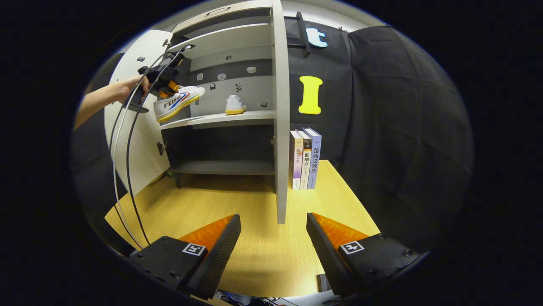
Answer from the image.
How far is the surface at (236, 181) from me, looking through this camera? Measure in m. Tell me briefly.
The surface at (236, 181) appears at a camera distance of 0.61 m.
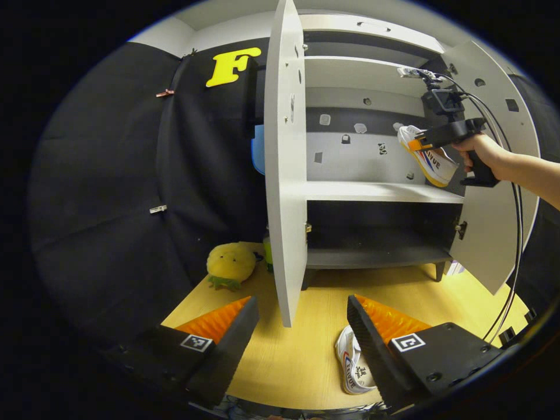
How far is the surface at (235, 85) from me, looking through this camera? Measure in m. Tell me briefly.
The surface at (235, 85) appears at a camera distance of 0.68 m.
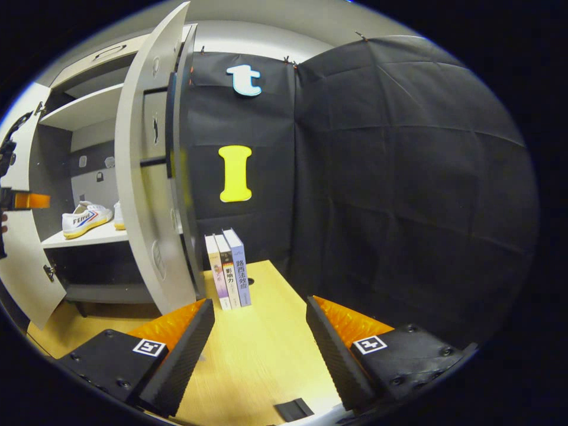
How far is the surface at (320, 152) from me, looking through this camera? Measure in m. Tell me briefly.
The surface at (320, 152) appears at a camera distance of 0.81 m.
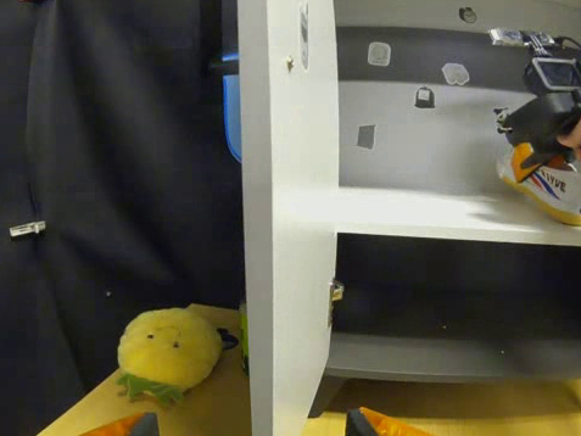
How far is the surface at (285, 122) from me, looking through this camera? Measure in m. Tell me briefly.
The surface at (285, 122) appears at a camera distance of 0.18 m.
